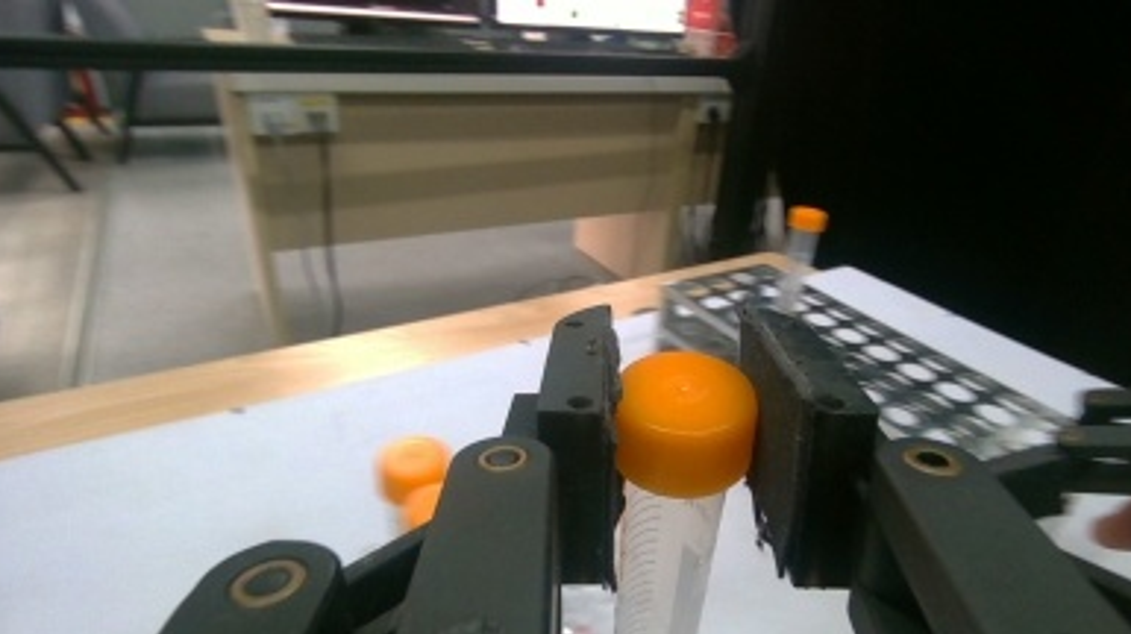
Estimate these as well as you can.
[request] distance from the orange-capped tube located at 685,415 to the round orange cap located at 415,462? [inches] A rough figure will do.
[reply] 5 inches
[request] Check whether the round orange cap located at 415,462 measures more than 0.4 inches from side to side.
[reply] yep
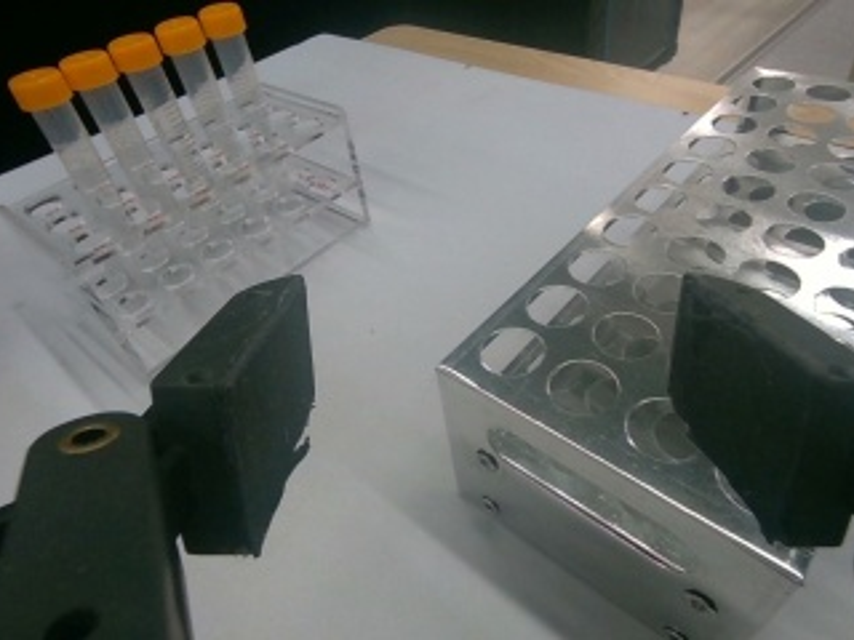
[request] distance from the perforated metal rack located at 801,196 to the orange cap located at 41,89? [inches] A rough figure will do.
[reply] 12 inches
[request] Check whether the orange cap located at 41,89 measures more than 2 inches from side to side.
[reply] nope
